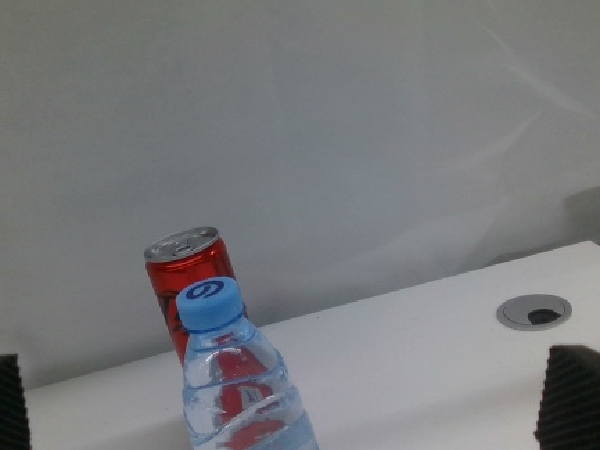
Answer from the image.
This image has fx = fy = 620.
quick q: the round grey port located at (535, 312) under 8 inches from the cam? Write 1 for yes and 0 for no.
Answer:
0
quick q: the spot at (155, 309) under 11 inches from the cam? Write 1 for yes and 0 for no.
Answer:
0
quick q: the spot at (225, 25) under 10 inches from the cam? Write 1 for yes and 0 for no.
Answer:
0
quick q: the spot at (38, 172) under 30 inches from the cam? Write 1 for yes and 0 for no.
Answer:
1
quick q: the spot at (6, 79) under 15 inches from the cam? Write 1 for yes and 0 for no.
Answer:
0
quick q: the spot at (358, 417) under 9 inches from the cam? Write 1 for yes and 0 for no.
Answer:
0
